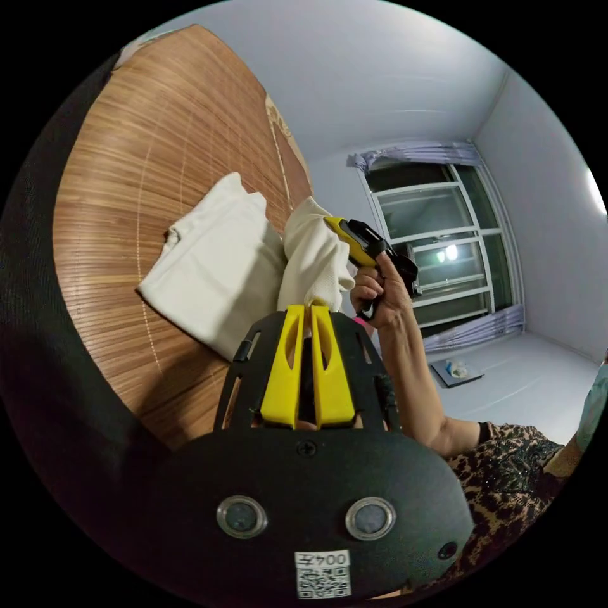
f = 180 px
(1) the depth at point (240, 289)? Round it. Spell it out.
Solution: Twenty-eight centimetres
(2) What's the distance to point (441, 324) from the camera position? Round it. Spell it out.
Solution: Two hundred fifteen centimetres
(3) Can you tell how far point (341, 169) is from the camera? Round it. Spell it out.
Solution: Two hundred twelve centimetres
